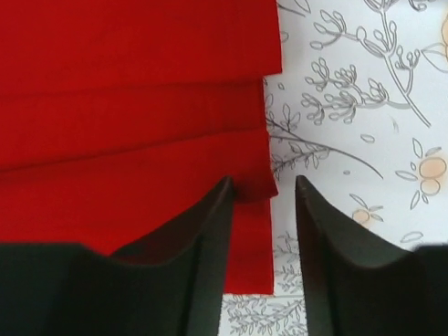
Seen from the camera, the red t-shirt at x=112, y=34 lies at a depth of 15.7 cm.
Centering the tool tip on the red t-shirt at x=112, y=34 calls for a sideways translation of 6.7 cm to the left.
